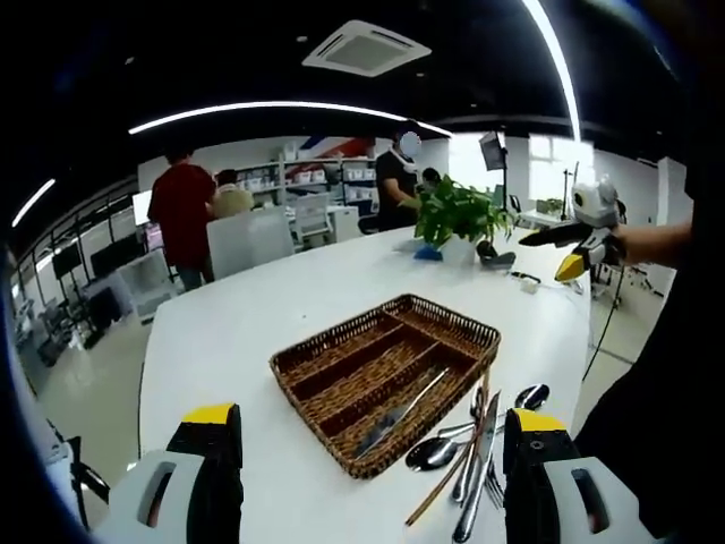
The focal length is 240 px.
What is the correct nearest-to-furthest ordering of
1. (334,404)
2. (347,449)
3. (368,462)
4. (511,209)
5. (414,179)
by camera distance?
(368,462) → (347,449) → (334,404) → (414,179) → (511,209)

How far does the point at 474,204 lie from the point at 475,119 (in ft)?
15.161

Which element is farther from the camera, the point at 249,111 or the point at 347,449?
the point at 249,111

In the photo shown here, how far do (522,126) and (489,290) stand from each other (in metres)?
5.272

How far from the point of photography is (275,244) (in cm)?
113.0

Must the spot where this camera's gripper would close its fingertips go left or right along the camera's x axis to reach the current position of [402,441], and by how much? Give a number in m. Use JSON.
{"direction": "right", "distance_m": 0.033}

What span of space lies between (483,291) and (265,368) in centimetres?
60.5

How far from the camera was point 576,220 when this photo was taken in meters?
0.292

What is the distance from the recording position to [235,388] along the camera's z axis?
0.359 meters

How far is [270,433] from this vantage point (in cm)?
28.3

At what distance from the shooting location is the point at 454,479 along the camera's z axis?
0.700 ft

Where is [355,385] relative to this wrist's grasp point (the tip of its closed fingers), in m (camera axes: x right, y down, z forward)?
(-0.033, 0.100, 0.246)

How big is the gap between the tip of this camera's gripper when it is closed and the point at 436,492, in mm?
210

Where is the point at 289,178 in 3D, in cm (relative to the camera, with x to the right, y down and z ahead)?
(-176.0, -231.6, 418.7)

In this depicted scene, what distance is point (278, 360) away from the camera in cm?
37.9

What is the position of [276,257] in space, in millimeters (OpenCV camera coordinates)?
(-510, -183, 1138)

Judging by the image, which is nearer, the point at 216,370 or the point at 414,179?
the point at 216,370

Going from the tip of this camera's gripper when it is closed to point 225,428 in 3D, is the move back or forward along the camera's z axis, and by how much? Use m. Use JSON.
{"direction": "back", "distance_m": 0.055}

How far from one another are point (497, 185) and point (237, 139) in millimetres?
4515

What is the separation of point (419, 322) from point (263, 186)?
15.429 ft

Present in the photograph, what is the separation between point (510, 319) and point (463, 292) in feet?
0.562

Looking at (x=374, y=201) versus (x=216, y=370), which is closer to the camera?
(x=216, y=370)

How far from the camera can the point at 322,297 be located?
680mm

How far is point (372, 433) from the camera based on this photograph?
11.26 inches

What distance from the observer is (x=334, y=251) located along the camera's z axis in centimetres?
111.7

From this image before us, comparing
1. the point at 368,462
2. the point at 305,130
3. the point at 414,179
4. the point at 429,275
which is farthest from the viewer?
the point at 305,130

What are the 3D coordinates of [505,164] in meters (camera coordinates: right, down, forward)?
(1.092, -1.090, 1.597)
